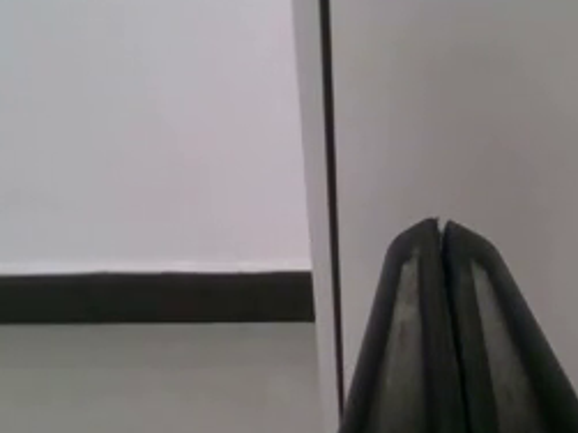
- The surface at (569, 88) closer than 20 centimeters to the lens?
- Nope.
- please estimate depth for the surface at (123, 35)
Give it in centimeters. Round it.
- 64 centimeters.
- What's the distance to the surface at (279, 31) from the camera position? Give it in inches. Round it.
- 24 inches.
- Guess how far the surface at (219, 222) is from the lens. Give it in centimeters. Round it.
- 77 centimeters.
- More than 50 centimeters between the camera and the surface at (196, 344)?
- Yep.
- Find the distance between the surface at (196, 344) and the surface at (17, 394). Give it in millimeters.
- 191 millimeters.
